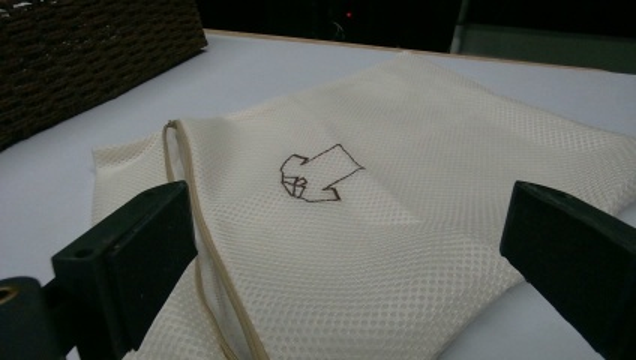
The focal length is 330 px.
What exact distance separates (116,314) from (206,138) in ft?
0.754

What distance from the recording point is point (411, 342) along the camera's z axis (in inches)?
5.50

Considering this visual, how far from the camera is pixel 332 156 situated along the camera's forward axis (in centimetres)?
26.6

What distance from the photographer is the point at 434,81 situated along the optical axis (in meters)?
0.349

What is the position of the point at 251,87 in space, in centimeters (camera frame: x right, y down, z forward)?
(-8.1, -11.2, 39.8)

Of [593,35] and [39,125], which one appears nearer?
[39,125]

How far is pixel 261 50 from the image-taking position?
19.87 inches

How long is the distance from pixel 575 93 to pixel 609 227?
35.3cm

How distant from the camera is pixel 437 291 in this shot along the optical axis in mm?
153

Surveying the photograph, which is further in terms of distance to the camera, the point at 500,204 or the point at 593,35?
the point at 593,35

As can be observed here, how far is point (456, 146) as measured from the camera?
0.268 m

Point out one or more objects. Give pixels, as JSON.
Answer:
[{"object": "mesh bag", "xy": [419, 135]}]

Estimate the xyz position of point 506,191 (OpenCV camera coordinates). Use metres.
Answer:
(0.131, 0.008, 0.225)

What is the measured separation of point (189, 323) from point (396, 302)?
10.0cm

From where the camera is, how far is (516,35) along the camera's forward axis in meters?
1.384

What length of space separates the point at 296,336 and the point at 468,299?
0.081 meters

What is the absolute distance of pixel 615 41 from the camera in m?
1.224
